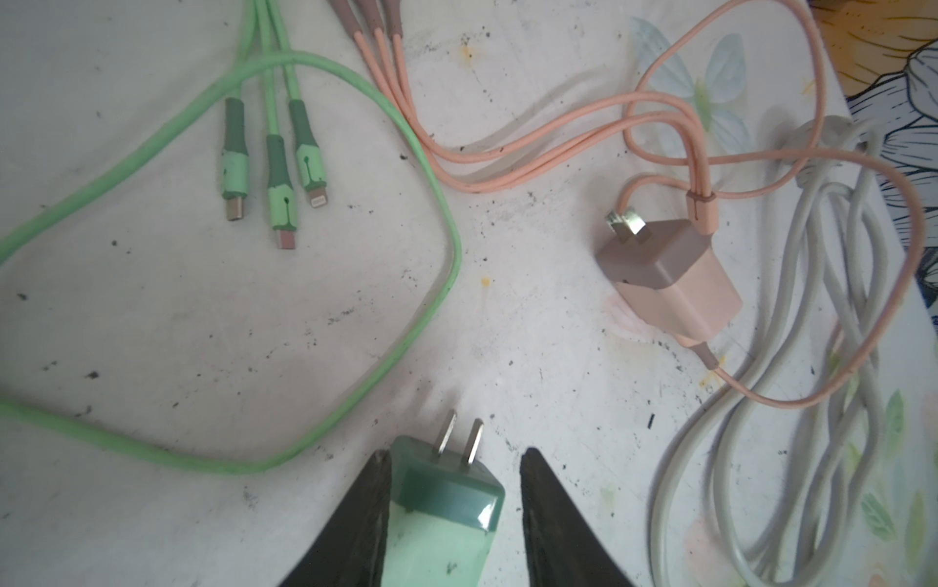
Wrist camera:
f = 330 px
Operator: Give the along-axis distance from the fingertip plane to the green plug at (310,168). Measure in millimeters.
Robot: approx. 67 millimeters
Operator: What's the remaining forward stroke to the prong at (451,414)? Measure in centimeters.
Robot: approx. 3.7 centimeters
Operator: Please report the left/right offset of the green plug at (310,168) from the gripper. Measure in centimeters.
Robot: left by 5.6 centimeters
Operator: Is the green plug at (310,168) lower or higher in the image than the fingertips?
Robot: higher
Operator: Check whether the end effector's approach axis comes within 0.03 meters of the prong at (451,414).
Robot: yes
